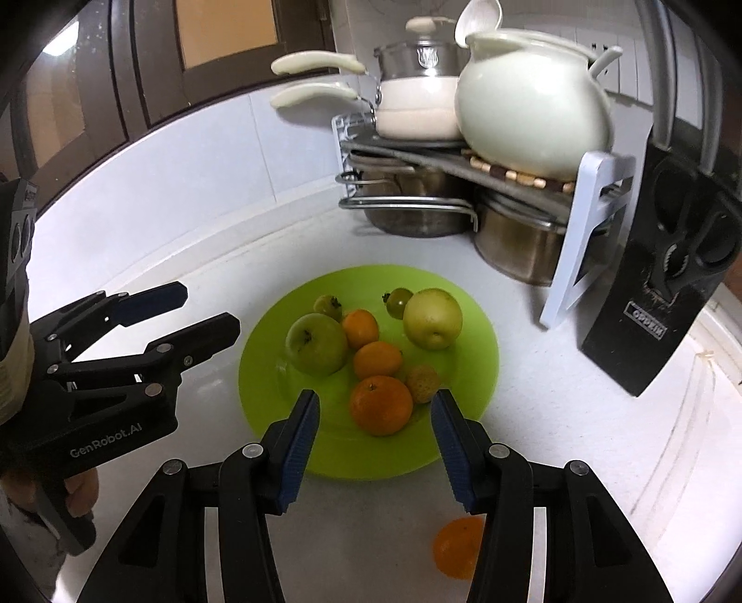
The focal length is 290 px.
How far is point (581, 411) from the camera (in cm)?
18.1
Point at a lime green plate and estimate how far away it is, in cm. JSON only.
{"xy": [469, 385], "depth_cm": 20.1}
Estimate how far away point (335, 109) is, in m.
0.383
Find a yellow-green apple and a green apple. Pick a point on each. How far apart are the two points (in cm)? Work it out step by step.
Yellow-green apple: at (432, 318), depth: about 21.4 cm
Green apple: at (316, 343), depth: about 20.7 cm
Offset in the image plane: about 8.8 cm
Depth offset = 21.4 - 20.7 = 0.7 cm
Total distance = sqrt(offset in the image plane^2 + depth offset^2) = sqrt(8.8^2 + 0.7^2) = 8.8 cm
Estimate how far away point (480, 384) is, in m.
0.197
